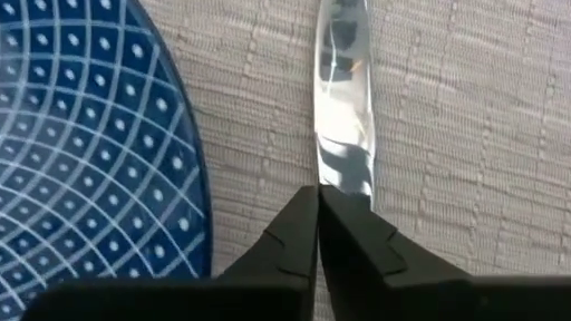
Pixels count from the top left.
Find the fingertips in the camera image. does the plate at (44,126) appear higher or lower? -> higher
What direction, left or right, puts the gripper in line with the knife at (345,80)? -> right
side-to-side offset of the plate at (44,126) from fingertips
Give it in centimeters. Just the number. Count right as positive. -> -7.8
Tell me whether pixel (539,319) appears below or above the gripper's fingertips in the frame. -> below
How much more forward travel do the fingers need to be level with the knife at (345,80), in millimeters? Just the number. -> 26
